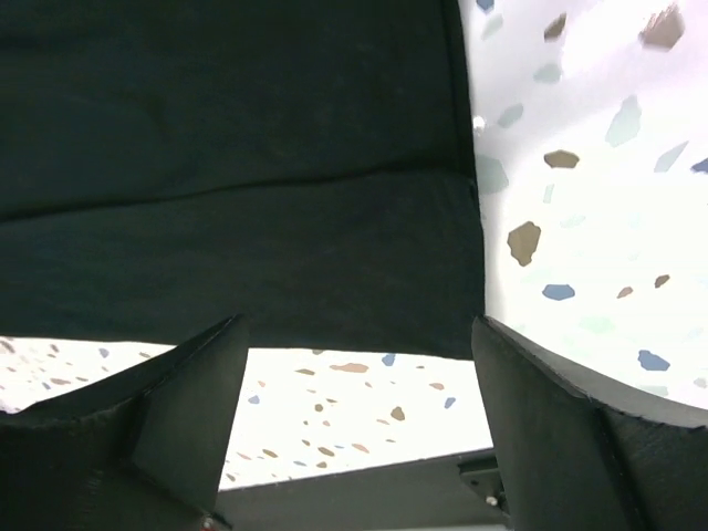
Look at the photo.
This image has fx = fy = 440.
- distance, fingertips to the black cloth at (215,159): 13.1 cm
